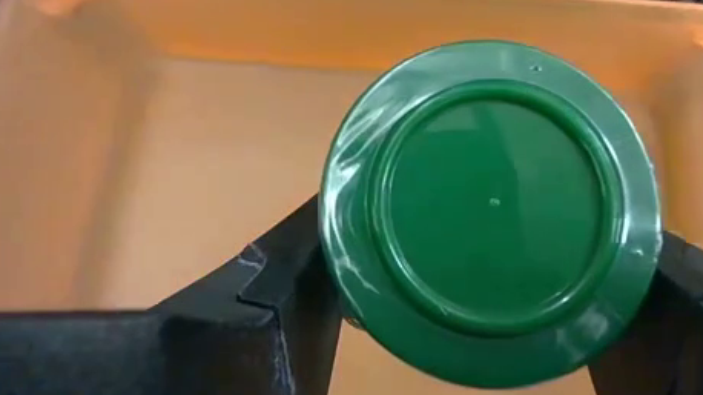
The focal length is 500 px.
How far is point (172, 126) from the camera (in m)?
0.216
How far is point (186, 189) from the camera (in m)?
0.209
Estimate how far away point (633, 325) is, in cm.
7.1
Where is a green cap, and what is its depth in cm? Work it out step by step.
Pixel: (493, 225)
Edge pixels: (321, 214), (657, 214)
Apparent size = 657 - 321 = 336 px
Actual size ≈ 4.4 cm
Depth = focal length * actual size / apparent size = 500 * 4.4 / 336 = 6.5 cm
